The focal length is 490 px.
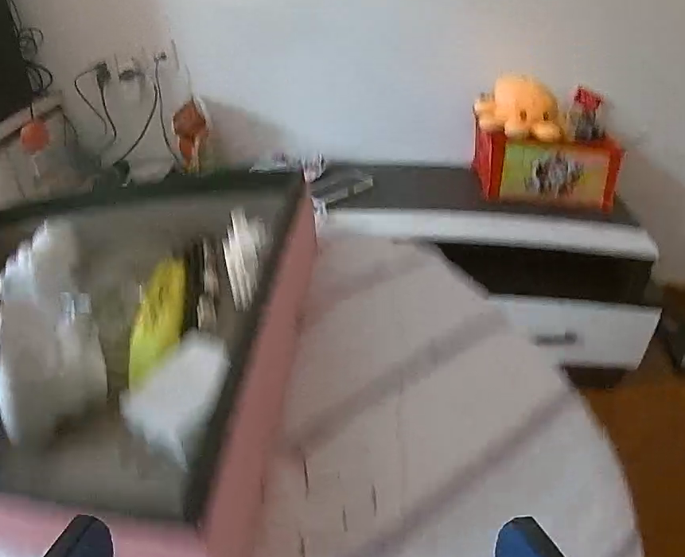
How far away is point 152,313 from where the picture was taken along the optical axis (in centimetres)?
25.1

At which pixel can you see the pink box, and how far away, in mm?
[258, 399], 178 mm

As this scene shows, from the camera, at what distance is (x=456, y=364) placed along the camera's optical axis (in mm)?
228

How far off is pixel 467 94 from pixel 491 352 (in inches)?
41.70

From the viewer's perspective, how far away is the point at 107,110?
3.886 ft

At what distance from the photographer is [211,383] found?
196 millimetres

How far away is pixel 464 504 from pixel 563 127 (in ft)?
3.439

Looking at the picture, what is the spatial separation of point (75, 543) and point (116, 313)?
0.684 feet

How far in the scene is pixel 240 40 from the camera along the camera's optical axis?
1097 mm

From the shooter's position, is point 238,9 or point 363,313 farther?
point 238,9

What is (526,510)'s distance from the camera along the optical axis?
16.3cm

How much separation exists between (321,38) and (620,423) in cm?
115.3

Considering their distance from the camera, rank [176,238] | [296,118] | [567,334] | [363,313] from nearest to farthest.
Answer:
[363,313] → [176,238] → [567,334] → [296,118]

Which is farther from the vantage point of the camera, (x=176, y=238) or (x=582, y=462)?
(x=176, y=238)

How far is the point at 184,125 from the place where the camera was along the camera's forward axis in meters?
1.122

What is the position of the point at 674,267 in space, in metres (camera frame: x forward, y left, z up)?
(1.324, -1.064, 0.097)

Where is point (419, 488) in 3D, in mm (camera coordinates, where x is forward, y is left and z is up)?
(174, -31, -79)

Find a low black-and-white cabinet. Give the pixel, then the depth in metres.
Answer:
(517, 240), 0.936 metres

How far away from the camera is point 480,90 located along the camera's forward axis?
112.7 cm
